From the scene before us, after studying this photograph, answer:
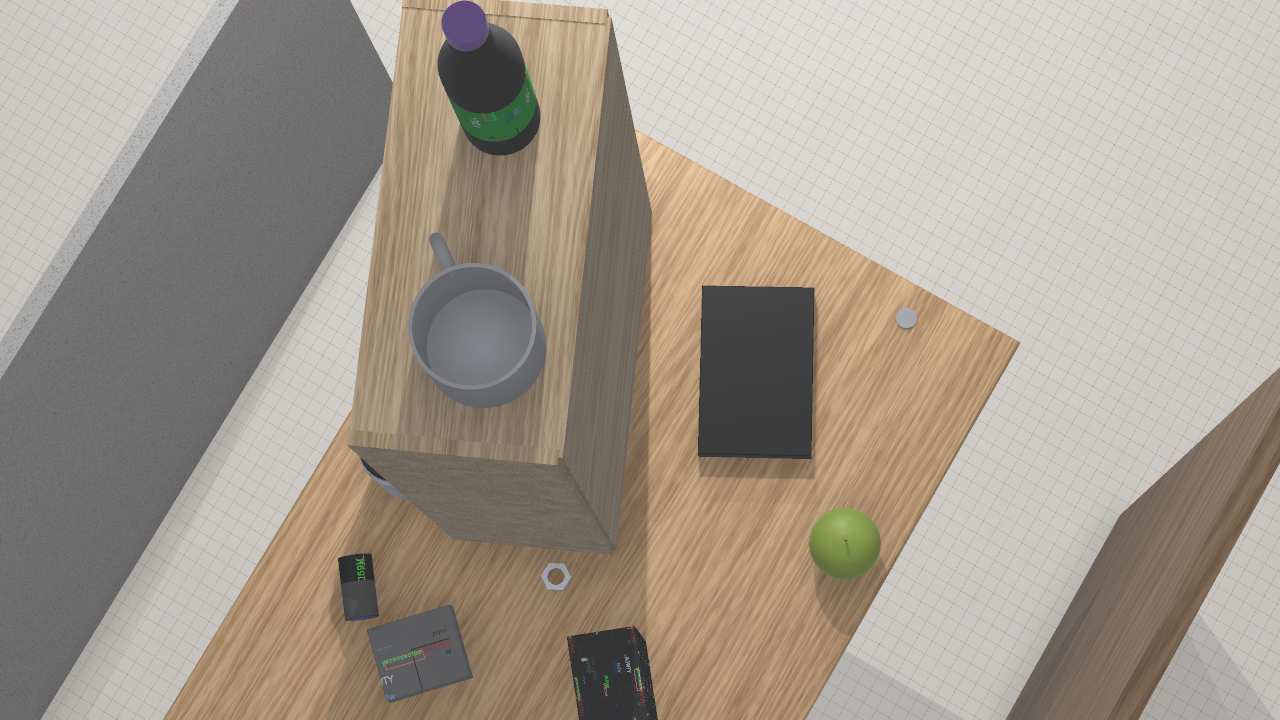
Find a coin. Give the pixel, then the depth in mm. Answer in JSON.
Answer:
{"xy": [906, 317], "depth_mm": 2517}

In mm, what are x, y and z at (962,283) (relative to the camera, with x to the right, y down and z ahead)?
(402, -95, 3187)

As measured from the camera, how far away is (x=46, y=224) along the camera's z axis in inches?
128.53

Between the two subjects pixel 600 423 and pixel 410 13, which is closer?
pixel 410 13

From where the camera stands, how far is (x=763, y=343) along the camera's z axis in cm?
250.0

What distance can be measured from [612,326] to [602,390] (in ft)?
0.226

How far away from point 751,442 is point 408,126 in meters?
0.671

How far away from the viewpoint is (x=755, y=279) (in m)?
2.534

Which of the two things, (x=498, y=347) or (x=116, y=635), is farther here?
(x=116, y=635)

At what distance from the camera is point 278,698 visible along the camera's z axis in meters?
2.485

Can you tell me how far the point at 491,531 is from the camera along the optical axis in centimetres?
239.1

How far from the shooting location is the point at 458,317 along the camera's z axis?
189.8 cm

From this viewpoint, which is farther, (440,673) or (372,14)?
(372,14)

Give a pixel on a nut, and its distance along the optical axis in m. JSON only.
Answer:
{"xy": [555, 567], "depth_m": 2.479}

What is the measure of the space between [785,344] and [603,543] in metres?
0.278

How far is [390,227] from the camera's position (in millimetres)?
1918

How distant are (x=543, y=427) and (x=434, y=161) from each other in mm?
220

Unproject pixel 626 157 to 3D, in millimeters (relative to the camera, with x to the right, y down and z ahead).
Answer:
(-12, -173, 2190)

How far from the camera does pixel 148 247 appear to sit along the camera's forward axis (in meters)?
2.625
